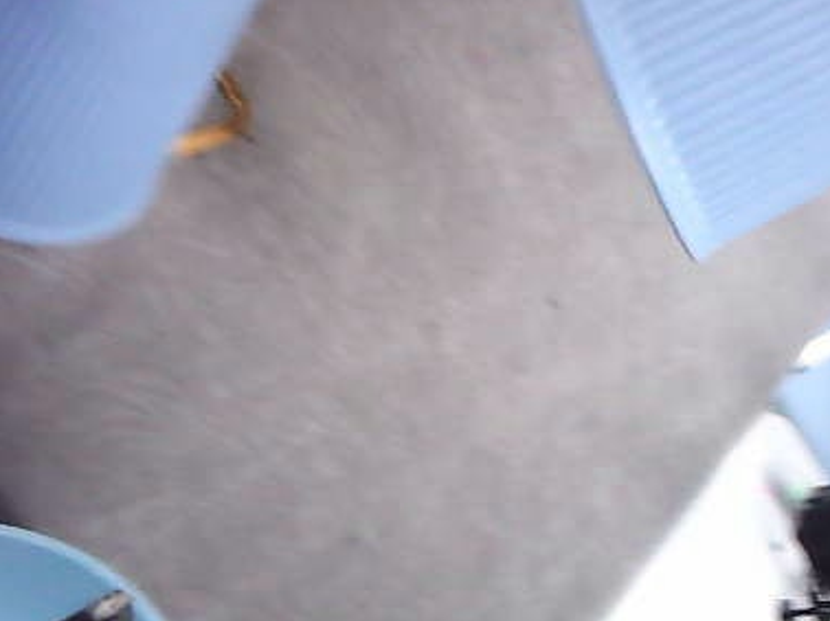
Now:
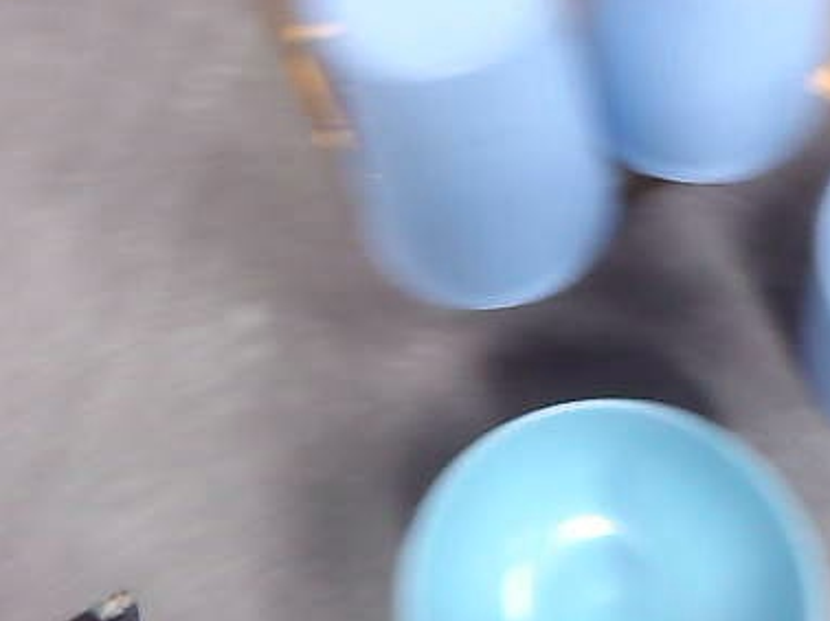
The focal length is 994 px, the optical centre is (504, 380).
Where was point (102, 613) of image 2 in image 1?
on the gripper
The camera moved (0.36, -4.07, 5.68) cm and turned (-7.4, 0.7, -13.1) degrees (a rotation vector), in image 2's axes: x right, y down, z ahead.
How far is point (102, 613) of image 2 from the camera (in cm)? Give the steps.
Same point in image 1: it moves with the camera, so can't triangulate
Depth by eye ≈ 11.7 cm
